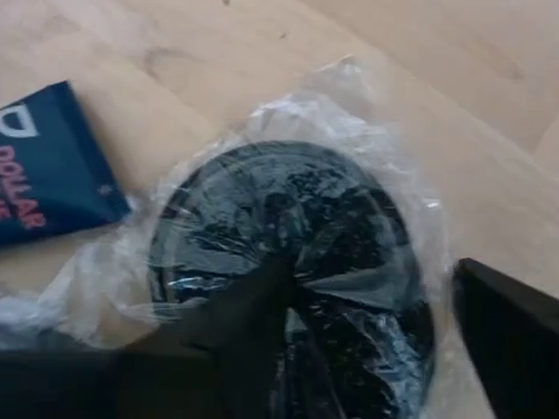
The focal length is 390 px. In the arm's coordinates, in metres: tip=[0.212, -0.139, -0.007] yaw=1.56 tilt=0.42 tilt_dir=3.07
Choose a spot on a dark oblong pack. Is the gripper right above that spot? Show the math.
Dark oblong pack: at (31, 190)
Spot straight below the gripper: (368, 271)
Offset right in the picture: about -0.085 m
Offset up in the picture: about 0.020 m
Picture right, in the arm's axes = (cos(yaw), sin(yaw)) = (cos(1.56), sin(1.56)) = (0.011, 1.000)
Picture up, in the arm's axes = (-sin(yaw), cos(yaw)) = (-1.000, 0.011)
Move = offset right * picture right + offset up * picture up = -0.085 * (0.011, 1.000) + 0.020 * (-1.000, 0.011) = (-0.021, -0.085) m
Target = tip + move = (0.212, -0.139) + (-0.021, -0.085) = (0.191, -0.224) m
Length of the move = sqrt((-0.021)^2 + (-0.085)^2) = 0.088 m
Lined up (within 0.02 m)? 0.088 >= 0.02, so no
